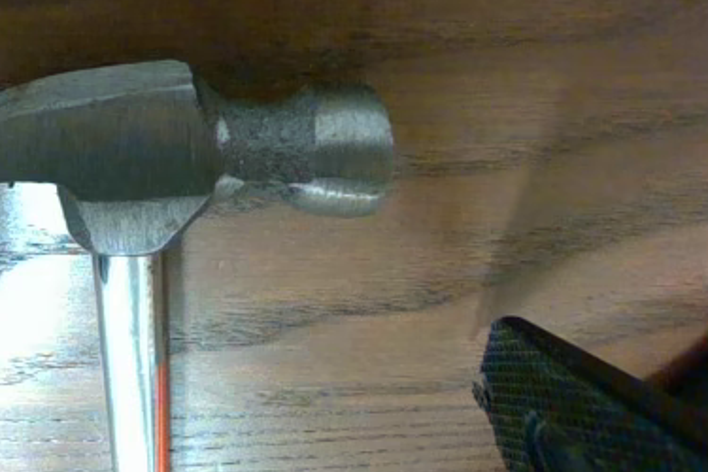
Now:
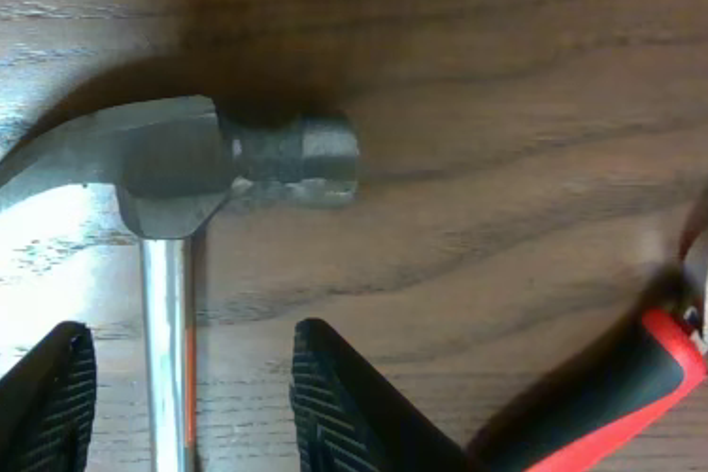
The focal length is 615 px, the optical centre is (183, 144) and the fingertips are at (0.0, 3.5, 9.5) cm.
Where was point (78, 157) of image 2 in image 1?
[2, 147]
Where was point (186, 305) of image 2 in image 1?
[155, 331]
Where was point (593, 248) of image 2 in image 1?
[673, 259]
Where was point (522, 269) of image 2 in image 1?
[581, 283]
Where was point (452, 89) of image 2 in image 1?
[511, 53]
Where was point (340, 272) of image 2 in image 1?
[353, 288]
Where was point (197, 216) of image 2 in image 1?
[168, 226]
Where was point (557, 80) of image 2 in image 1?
[652, 42]
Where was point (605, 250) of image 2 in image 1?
[687, 261]
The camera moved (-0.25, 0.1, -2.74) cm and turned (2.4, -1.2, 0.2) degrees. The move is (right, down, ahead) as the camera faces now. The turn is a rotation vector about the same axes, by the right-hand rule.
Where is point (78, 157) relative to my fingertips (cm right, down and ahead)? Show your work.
Match in image 1: (2, 147)
Lens distortion: small
With the camera's turn undone = (2, 147) rotated by (-2.4, 1.2, -0.2) degrees = (16, 173)
Shift in x = 16 - 78 = -62 px
Pixels from centre = 16 - 183 = -167 px
Depth = (focal length · move right - pixels from centre · move ahead) / shift = (615 · (-0.25) - (-167) · (-2.74)) / (-62) = (-153.75 - 457.58) / (-62) = -611.33 / (-62) = 9.9 cm
Right of the camera = (x - centre x) · depth / focal length = (78 - 183) · 9.9 / 615 = -1.7 cm
Down from the camera = (y - centre y) · depth / focal length = (157 - 144) · 9.9 / 615 = 0.2 cm
From the fingertips = (right, down, depth) - fingertips = (-1.7, 0.2, 9.9) - (0.0, 3.5, 9.5) = (-1.7, -3.3, 0.4) cm
Between the fingers? no
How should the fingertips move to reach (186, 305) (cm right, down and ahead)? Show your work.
Match in image 1: (155, 331)
Lens distortion: small
With the camera's turn undone = (155, 331) rotated by (-2.4, 1.2, -0.2) degrees = (168, 359)
Shift in y = 359 - 305 = 54 px
Pixels from centre = 359 - 144 = 215 px
Depth = (focal length · move down - pixels from centre · move ahead) / shift = (615 · 0.1 - 215 · (-2.74)) / 54 = (61.5 - (-589.1)) / 54 = 650.6 / 54 = 12.0 cm
Right of the camera = (x - centre x) · depth / focal length = (186 - 183) · 12.0 / 615 = 0.1 cm
Down from the camera = (y - centre y) · depth / focal length = (305 - 144) · 12.0 / 615 = 3.1 cm
From the fingertips = (right, down, depth) - fingertips = (0.1, 3.1, 12.0) - (0.0, 3.5, 9.5) = (0.1, -0.4, 2.5) cm
Between the fingers? no
